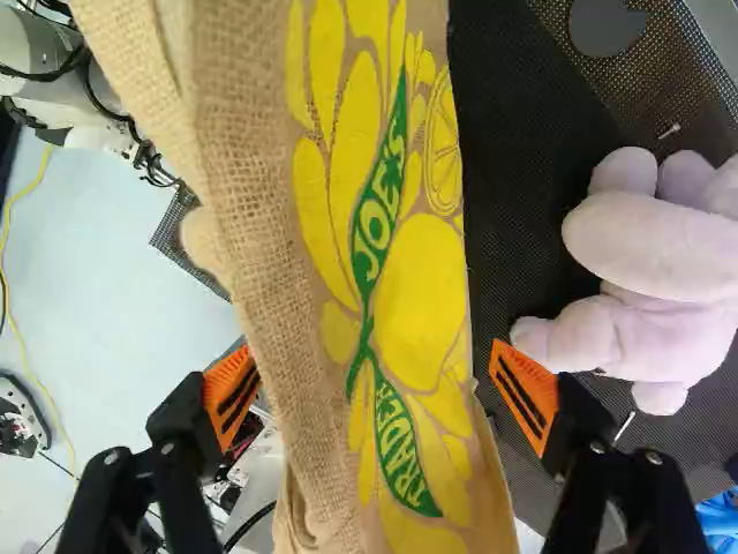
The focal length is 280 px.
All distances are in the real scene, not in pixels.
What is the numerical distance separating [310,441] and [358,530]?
70mm

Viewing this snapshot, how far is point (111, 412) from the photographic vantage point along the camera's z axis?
1.435 meters

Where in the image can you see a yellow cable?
(39, 177)

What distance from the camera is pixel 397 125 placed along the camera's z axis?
0.173 metres

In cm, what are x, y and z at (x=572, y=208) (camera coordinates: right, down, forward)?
(23.6, -9.8, 33.2)

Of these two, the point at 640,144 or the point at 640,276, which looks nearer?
the point at 640,276

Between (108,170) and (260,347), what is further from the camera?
(108,170)

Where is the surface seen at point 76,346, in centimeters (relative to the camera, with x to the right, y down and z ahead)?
(-144.0, 27.6, 128.8)

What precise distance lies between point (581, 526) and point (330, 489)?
93 mm

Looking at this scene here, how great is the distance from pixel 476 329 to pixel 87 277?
1.566m

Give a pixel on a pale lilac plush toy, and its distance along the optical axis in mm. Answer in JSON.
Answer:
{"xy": [656, 254], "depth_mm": 215}

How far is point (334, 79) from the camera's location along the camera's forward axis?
10.3cm

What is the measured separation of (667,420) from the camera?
44.3 cm

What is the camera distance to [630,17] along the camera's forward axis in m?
0.258

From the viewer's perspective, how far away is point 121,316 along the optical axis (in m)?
1.205

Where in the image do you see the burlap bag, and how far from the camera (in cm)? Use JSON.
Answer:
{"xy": [392, 278], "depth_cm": 20.7}

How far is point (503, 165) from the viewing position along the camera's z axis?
1.054ft

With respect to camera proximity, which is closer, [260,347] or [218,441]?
[260,347]

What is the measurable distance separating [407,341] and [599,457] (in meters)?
0.143

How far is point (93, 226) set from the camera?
1059 millimetres
